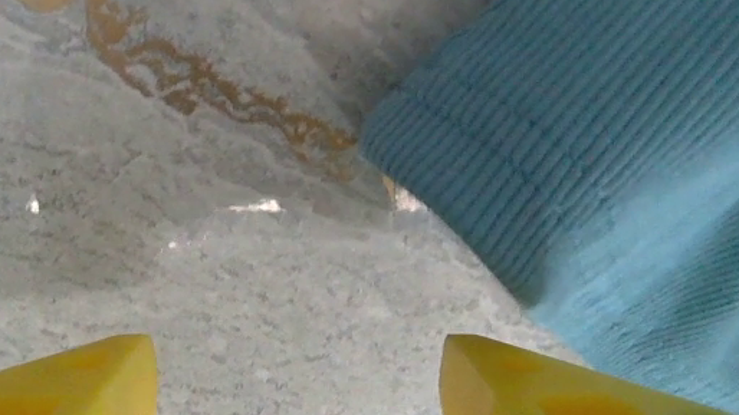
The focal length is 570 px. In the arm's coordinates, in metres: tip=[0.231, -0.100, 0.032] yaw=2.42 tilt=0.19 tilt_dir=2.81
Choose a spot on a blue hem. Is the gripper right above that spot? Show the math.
Blue hem: at (571, 154)
Where the gripper would land: (279, 290)
Offset right in the image ≈ 0.043 m
Offset up in the image ≈ 0.035 m
Image right, in the arm's axes = (cos(yaw), sin(yaw)) = (cos(2.42), sin(2.42)) = (-0.751, 0.661)
Image up, in the arm's axes = (-sin(yaw), cos(yaw)) = (-0.661, -0.751)
Move = offset right × image right + offset up × image up = 0.043 × (-0.751, 0.661) + 0.035 × (-0.661, -0.751) = (-0.055, 0.002) m
New position = tip + move = (0.231, -0.100) + (-0.055, 0.002) = (0.176, -0.098) m
Distance to move = √((-0.055)² + 0.002²) = 0.055 m
Lined up (within 0.02 m)? 0.055 ≥ 0.02, so no
